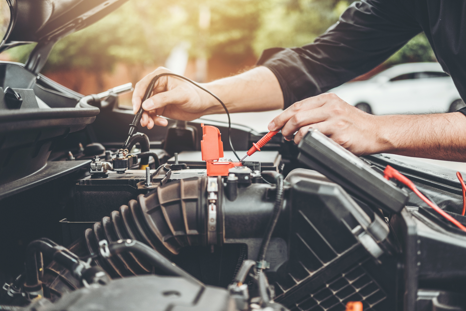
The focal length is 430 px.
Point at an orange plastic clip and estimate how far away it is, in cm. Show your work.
Pixel: (214, 152)
Edge pixels: (202, 123), (222, 175)
Apparent size = sqrt((222 - 202)^2 + (175 - 123)^2) = 56 px
True size ≈ 7.0 cm
Distance = focal length * true size / apparent size = 430 * 7.0 / 56 = 53.8 cm
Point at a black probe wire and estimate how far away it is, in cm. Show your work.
Pixel: (214, 96)
Edge pixels: (145, 89), (230, 122)
Apparent size = sqrt((230 - 145)^2 + (122 - 89)^2) = 91 px
True size ≈ 13.9 cm
Distance = focal length * true size / apparent size = 430 * 13.9 / 91 = 65.7 cm
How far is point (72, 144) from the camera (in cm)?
79.3
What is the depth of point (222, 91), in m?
0.778
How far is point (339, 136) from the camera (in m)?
0.540
